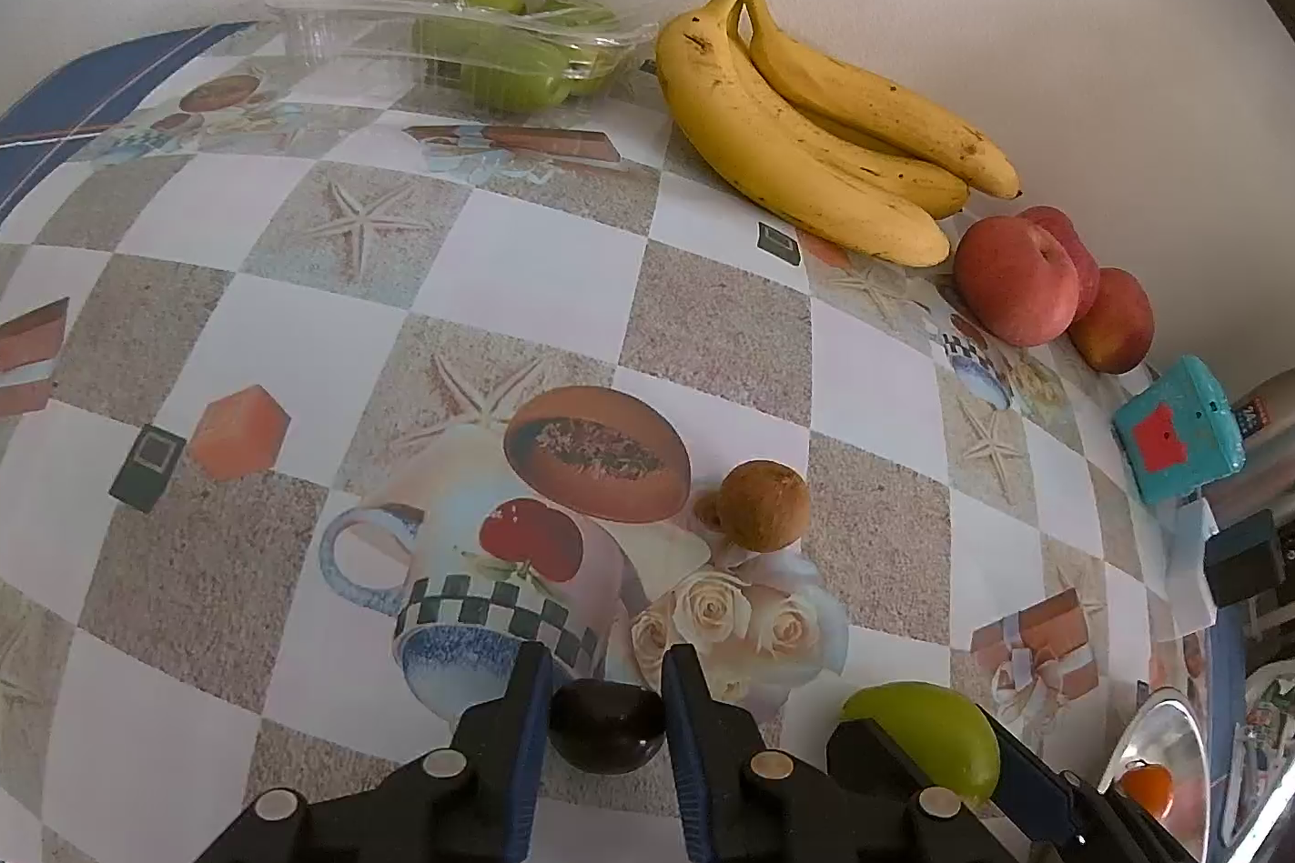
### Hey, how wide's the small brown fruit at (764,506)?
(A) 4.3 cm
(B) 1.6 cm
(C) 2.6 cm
C

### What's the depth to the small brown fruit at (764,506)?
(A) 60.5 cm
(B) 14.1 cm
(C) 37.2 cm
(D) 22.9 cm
B

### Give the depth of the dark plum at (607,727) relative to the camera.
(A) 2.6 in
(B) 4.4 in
B

